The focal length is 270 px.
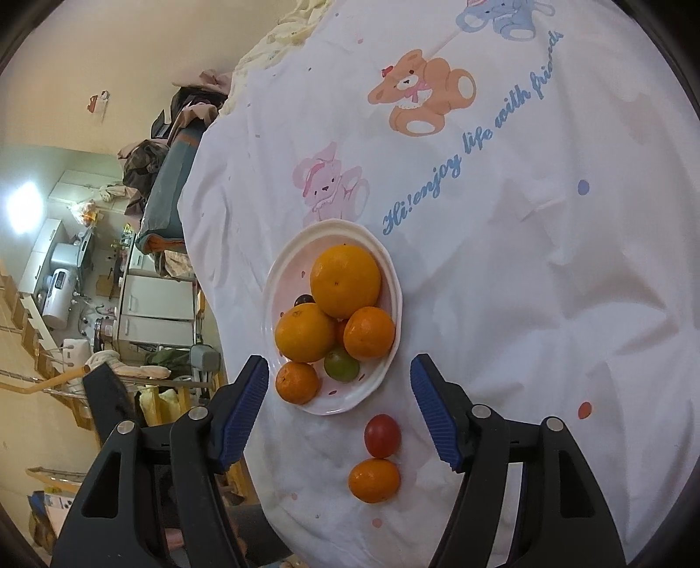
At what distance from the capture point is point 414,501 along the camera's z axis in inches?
6.44

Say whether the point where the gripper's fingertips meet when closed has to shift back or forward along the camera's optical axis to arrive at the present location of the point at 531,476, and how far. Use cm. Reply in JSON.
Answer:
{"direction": "back", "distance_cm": 7.6}

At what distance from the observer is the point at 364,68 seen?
0.910 feet

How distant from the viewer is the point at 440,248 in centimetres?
19.5

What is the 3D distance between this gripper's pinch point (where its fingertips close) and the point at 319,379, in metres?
0.158

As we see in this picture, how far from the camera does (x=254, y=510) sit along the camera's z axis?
33.7cm

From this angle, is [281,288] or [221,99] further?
[221,99]

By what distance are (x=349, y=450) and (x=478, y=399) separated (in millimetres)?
143

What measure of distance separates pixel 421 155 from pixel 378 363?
0.188 metres

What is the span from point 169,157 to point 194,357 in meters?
1.647

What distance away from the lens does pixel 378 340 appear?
194 mm

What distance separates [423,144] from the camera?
212mm

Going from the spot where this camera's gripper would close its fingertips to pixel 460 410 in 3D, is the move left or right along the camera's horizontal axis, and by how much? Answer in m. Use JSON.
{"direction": "right", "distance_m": 0.039}

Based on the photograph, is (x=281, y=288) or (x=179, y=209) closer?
(x=281, y=288)

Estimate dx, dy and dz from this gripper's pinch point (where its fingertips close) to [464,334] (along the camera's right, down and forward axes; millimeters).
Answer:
(84, -7, 39)

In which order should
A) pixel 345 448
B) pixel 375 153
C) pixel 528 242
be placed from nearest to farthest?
pixel 528 242
pixel 345 448
pixel 375 153

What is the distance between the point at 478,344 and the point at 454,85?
232mm

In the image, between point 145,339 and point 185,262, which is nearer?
point 185,262

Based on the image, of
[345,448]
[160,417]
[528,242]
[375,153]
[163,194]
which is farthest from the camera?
[160,417]

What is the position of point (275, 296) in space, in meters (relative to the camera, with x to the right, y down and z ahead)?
(-0.080, 0.006, 0.333)

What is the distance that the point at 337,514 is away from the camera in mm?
208

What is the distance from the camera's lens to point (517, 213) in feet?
0.486

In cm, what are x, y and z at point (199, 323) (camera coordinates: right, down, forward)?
(-135.0, 31.4, 234.3)

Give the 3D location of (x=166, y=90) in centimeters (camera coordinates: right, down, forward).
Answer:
(-94.3, -109.9, 92.9)

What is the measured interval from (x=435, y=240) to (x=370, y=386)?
0.128 meters

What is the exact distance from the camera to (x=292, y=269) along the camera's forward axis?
325 millimetres

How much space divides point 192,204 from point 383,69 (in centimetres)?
49.0
